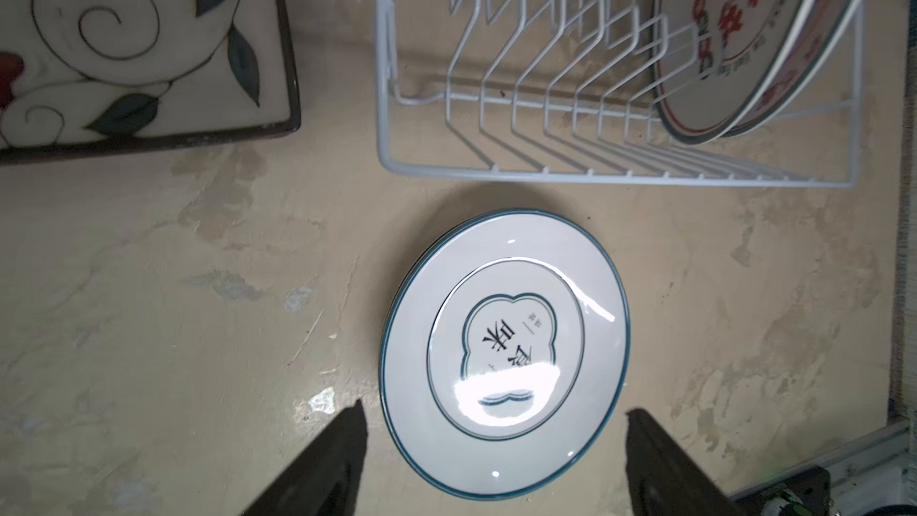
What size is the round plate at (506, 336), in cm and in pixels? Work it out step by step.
True size ≈ 19.9 cm
Opposite edges: (504, 211), (504, 497)
Size in the image = 497 - 211 = 286 px
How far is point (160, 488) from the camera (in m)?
0.217
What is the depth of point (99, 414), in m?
0.205
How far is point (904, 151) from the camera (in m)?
0.537
